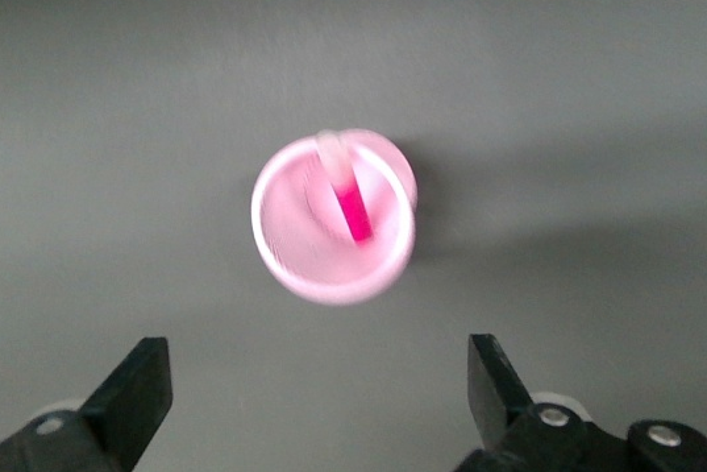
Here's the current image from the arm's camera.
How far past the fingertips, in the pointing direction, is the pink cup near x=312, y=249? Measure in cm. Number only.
17.0
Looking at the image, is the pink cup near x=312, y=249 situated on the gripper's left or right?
left
